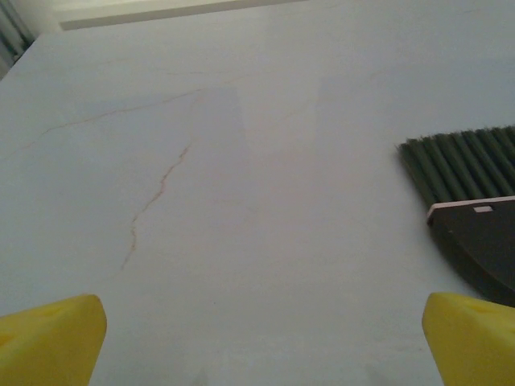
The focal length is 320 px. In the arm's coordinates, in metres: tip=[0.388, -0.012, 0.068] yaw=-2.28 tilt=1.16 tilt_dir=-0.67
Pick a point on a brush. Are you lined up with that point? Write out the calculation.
Brush: at (475, 209)
Where the gripper would land if lowered straight down: (274, 355)
Offset right in the image: about 0.099 m
Offset up in the image: about 0.058 m
Image right, in the arm's axes = (cos(yaw), sin(yaw)) = (cos(-2.28), sin(-2.28)) = (-0.651, -0.759)
Image up, in the arm's axes = (-sin(yaw), cos(yaw)) = (0.759, -0.651)
Move = offset right * image right + offset up * image up = 0.099 * (-0.651, -0.759) + 0.058 * (0.759, -0.651) = (-0.020, -0.113) m
Target = tip + move = (0.388, -0.012) + (-0.020, -0.113) = (0.368, -0.125) m
Length of the move = sqrt((-0.020)^2 + (-0.113)^2) = 0.115 m
Lined up (within 0.02 m)? 0.115 >= 0.02, so no
